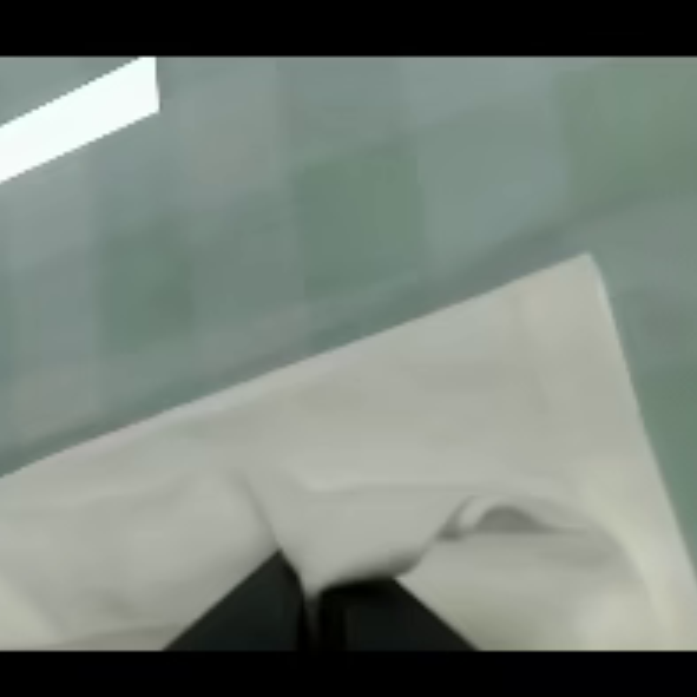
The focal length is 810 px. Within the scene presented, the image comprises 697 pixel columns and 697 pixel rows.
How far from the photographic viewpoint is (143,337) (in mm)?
251

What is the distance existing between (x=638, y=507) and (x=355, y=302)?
0.089 meters

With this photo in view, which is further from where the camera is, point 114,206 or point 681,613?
point 114,206

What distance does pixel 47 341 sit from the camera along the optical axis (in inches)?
10.53

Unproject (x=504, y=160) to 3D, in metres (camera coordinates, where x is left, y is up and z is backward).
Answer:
(-0.040, 0.048, -0.213)

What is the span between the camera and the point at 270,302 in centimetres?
23.5

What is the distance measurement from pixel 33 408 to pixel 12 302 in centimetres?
3.9

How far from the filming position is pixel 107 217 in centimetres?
26.4

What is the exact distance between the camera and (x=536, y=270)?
20.8 centimetres

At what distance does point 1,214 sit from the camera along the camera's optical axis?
0.928ft

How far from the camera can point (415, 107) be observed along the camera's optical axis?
0.226m

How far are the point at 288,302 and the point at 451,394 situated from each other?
5.7cm

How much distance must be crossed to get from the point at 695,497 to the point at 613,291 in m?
0.052

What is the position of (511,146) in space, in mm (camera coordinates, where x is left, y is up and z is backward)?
(-41, 51, -213)

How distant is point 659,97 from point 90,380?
181 millimetres

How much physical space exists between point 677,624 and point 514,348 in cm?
7.3

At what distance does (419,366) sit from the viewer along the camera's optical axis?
210 mm

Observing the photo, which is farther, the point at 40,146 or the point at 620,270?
the point at 40,146

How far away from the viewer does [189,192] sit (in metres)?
0.253

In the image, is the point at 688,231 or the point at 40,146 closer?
the point at 688,231

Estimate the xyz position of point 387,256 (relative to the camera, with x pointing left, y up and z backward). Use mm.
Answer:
(-10, 25, -223)
